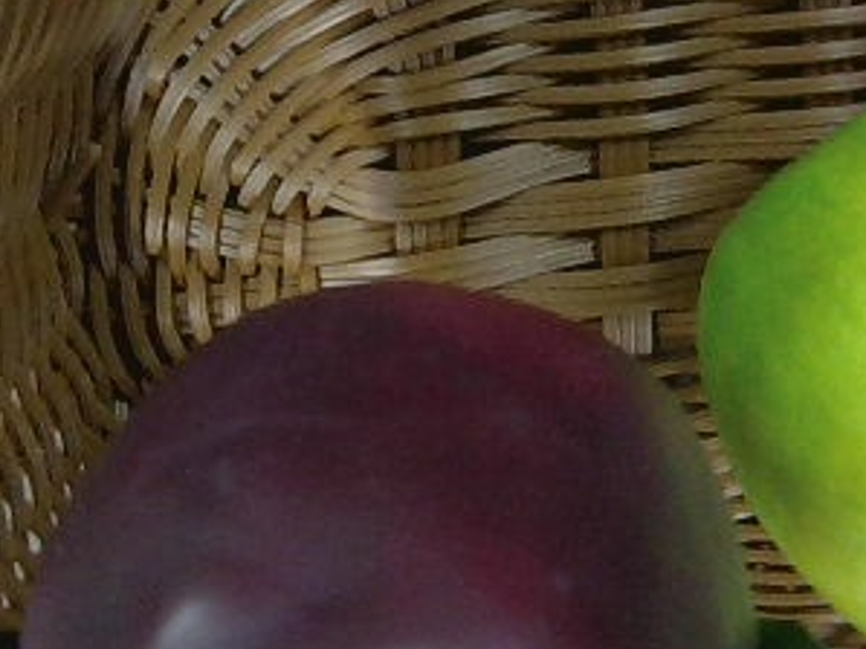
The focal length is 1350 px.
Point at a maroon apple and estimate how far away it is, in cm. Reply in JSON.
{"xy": [389, 604], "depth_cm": 11.8}
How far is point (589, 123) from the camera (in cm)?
22.2
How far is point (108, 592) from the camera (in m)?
0.128
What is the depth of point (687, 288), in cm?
23.3
